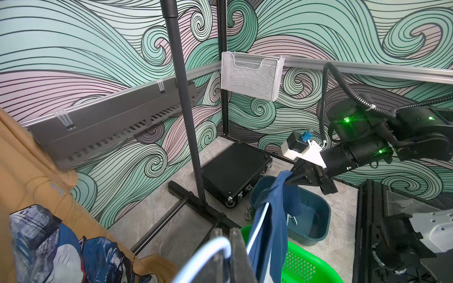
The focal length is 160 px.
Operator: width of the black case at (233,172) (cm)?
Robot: I'd estimate 20.2 cm.
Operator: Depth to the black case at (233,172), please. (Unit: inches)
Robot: It's about 25.7 in away.
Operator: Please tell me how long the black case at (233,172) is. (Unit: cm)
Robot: Best guess, 28.9 cm.
